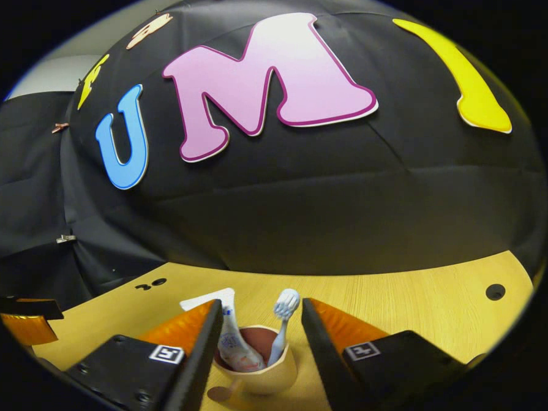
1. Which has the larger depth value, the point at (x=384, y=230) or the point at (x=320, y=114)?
point at (x=384, y=230)
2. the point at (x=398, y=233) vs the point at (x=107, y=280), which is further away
point at (x=107, y=280)
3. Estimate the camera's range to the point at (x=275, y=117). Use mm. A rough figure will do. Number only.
276
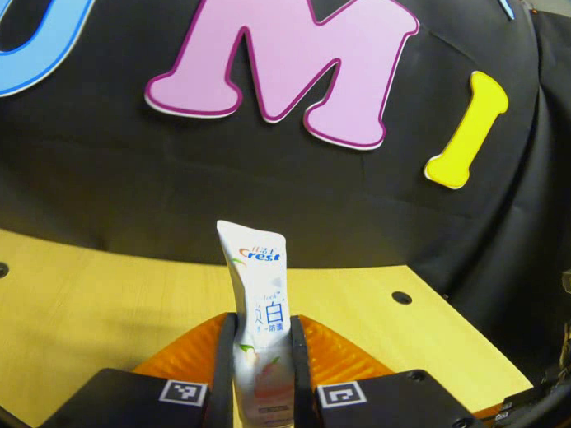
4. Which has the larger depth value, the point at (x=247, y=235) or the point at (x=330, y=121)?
point at (x=330, y=121)
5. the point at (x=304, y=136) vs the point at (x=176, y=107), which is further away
point at (x=304, y=136)
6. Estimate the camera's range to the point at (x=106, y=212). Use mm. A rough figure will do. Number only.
357
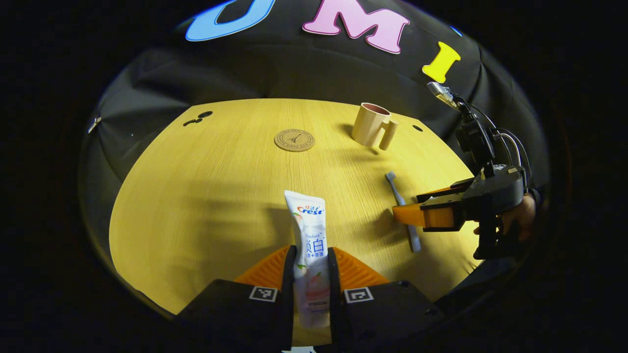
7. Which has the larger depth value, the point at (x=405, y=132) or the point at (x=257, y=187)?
point at (x=405, y=132)
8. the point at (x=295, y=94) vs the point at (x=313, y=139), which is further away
point at (x=295, y=94)
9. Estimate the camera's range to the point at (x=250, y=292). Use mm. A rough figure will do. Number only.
59
